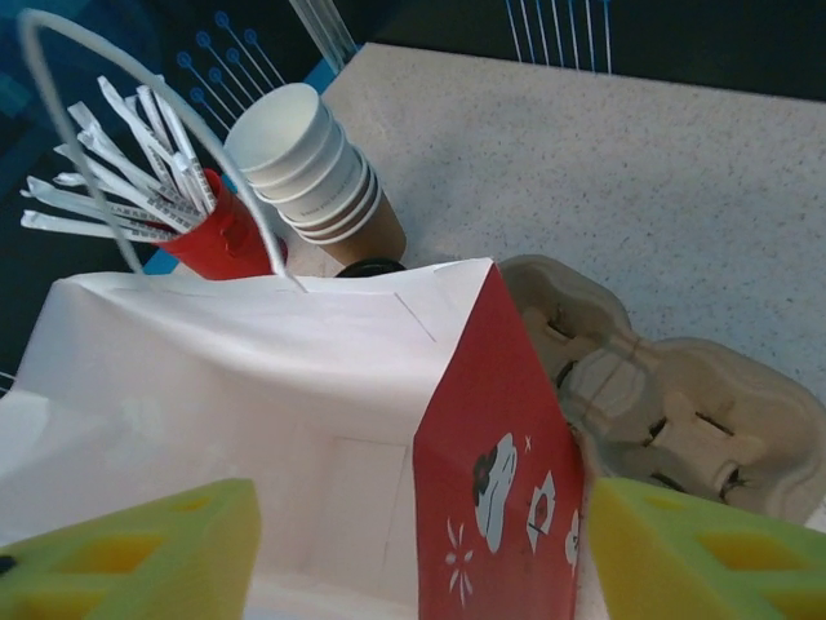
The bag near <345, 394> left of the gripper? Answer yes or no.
Yes
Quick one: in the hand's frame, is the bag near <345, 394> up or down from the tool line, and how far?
For the arm to point straight at the bag near <345, 394>, its up/down shift in the tool frame is 107 mm down.
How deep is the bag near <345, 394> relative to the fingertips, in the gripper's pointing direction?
The axial distance from the jaws to the bag near <345, 394> is 187 mm.
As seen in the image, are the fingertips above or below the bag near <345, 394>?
In the image, the fingertips are below the bag near <345, 394>.
